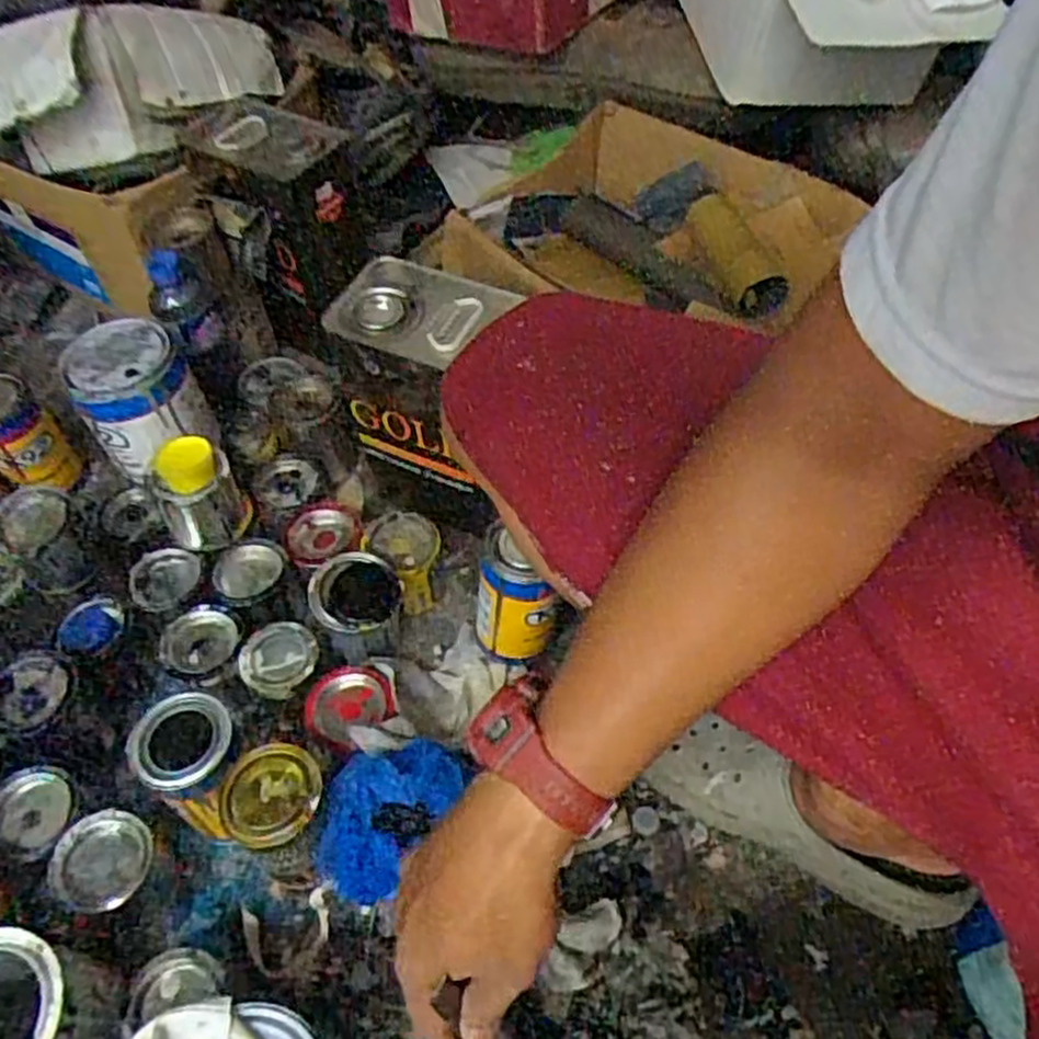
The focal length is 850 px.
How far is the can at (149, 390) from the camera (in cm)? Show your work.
Edges: (75, 338), (145, 478)
Physical size ≈ 14.9 cm
Apparent size = sqrt((145 - 75)^2 + (478 - 338)^2) = 157 px
Depth = focal length * physical size / apparent size = 850 * 14.9 / 157 = 80.7 cm
